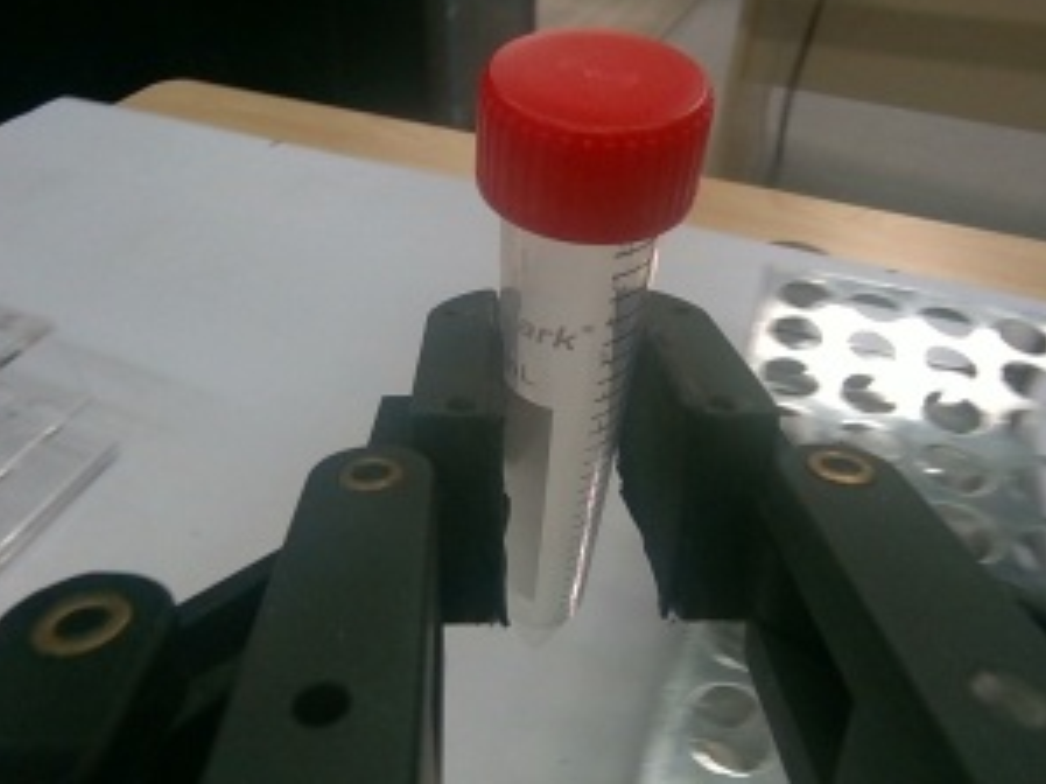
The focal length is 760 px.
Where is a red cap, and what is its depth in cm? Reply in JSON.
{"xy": [596, 99], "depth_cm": 6.2}
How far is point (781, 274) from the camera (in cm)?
28.4
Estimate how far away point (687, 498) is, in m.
0.079
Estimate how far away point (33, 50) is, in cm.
93.8
